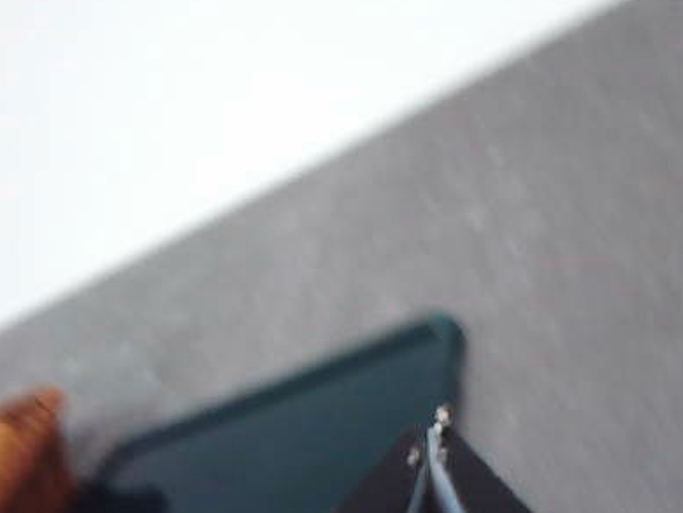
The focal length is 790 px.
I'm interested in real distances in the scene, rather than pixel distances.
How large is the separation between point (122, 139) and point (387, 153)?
28.1 cm

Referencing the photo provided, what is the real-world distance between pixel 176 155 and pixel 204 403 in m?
0.371

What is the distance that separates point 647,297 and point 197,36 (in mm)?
539

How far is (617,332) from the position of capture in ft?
1.161

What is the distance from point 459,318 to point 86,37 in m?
0.516

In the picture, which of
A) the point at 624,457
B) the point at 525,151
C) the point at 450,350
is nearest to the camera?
the point at 624,457

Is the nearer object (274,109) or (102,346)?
(102,346)

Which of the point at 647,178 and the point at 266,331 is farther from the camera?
the point at 266,331

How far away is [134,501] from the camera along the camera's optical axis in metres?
0.475

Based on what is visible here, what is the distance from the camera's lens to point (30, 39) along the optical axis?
79.5 cm

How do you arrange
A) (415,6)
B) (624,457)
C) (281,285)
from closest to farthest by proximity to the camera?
(624,457), (281,285), (415,6)

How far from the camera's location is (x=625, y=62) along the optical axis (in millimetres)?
595

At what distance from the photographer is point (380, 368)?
43.9 cm

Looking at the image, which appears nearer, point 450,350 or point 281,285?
point 450,350

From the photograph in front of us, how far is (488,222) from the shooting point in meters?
0.513

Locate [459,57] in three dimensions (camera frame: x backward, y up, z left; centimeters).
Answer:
(-74.0, 18.6, -11.0)

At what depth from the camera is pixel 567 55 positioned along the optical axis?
67.4 cm

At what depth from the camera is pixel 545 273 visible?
1.401 ft

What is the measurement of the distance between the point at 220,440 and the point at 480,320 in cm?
17.2

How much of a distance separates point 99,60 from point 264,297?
12.79 inches

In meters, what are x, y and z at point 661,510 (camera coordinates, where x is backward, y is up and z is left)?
(-0.267, -0.090, -0.113)

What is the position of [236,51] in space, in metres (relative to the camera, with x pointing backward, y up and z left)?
(-0.769, 0.191, 0.097)

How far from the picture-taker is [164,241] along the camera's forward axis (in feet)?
2.923
